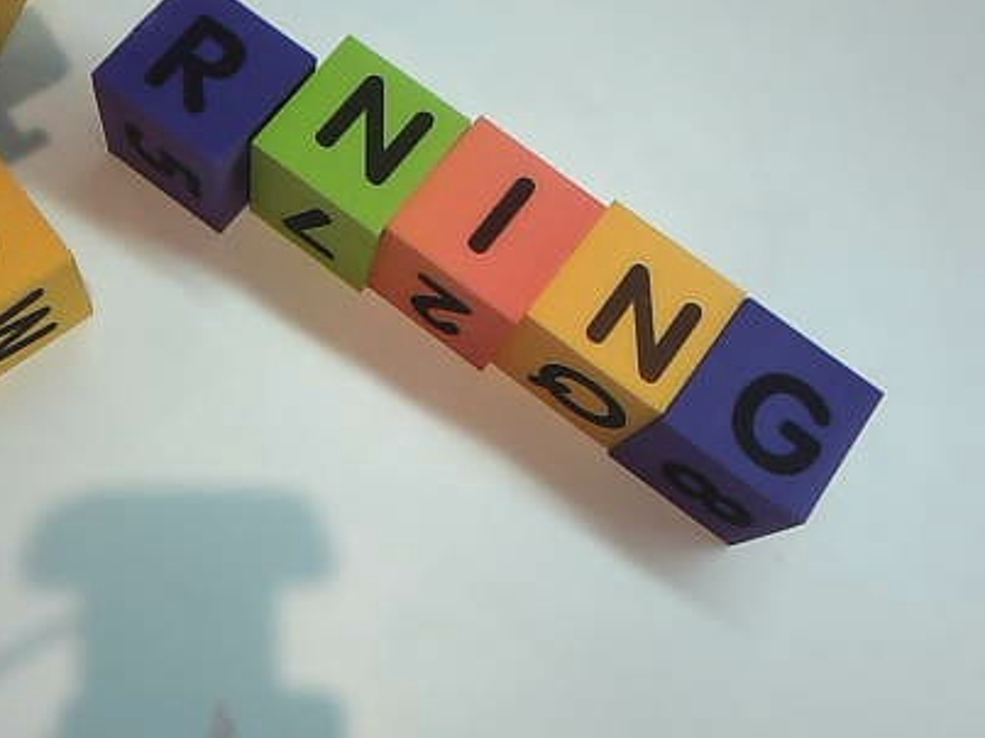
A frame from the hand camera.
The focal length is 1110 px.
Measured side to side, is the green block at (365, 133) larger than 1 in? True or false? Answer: true
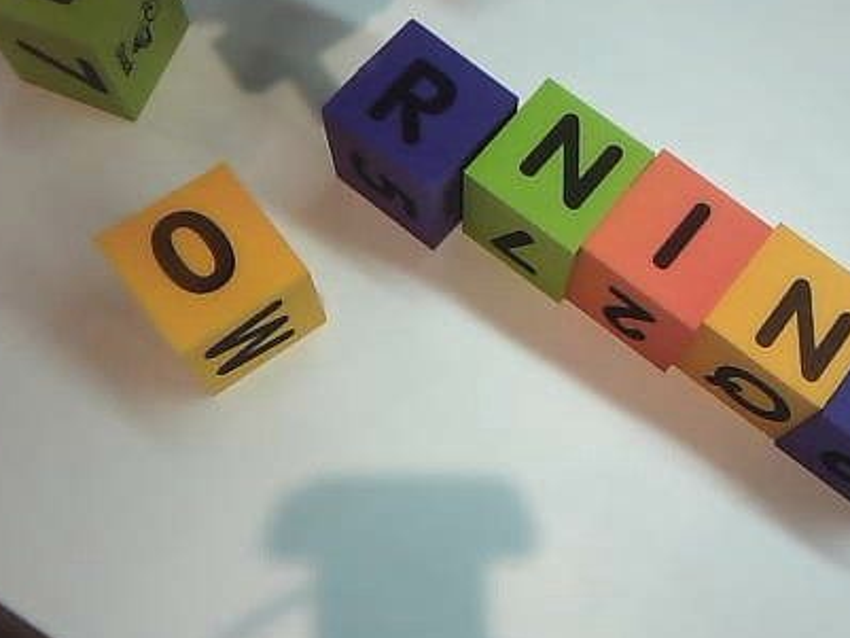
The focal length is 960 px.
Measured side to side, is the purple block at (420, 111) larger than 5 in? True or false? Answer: false
